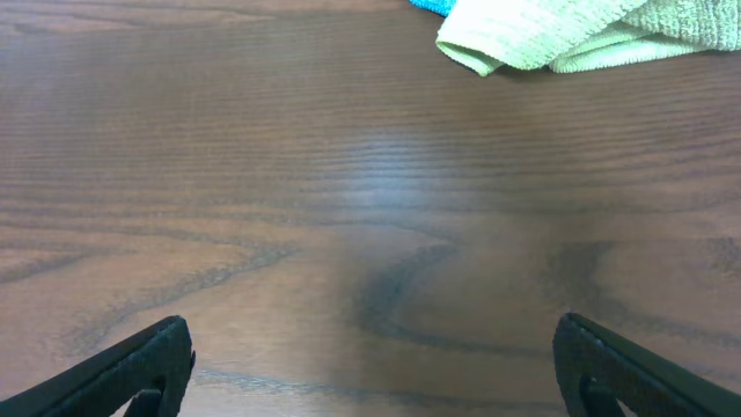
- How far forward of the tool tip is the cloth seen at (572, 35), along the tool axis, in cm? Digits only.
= 16.1
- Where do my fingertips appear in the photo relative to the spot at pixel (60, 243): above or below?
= below
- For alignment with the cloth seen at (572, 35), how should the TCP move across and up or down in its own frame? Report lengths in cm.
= right: 11.5, up: 7.2
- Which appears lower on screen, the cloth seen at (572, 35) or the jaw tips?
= the jaw tips
